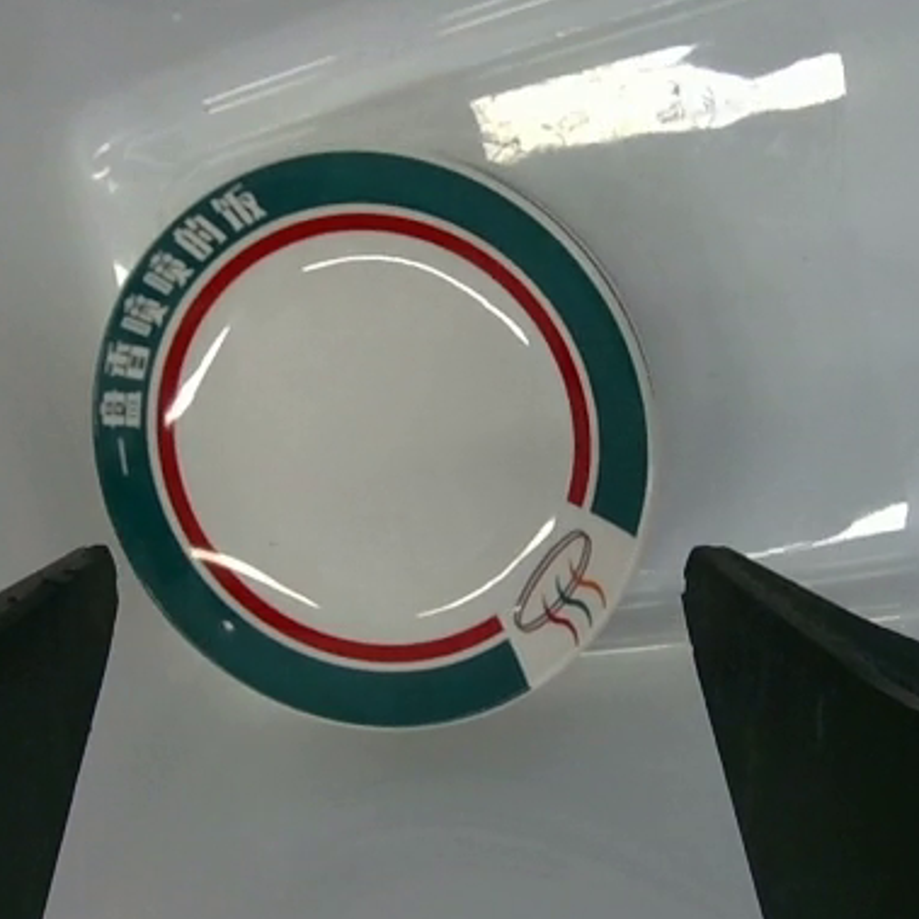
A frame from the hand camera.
Prompt: Could you work out how far sideways the hand needs to shift to line up with the round teal-rimmed plate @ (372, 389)? Report lengths in centimeters. A rough figure will do.
Response: left 1 cm

Prompt: Give the along-axis distance from the fingertip plane to the round teal-rimmed plate. Report lengths in centimeters. A rough figure will do.
Response: approximately 16 cm

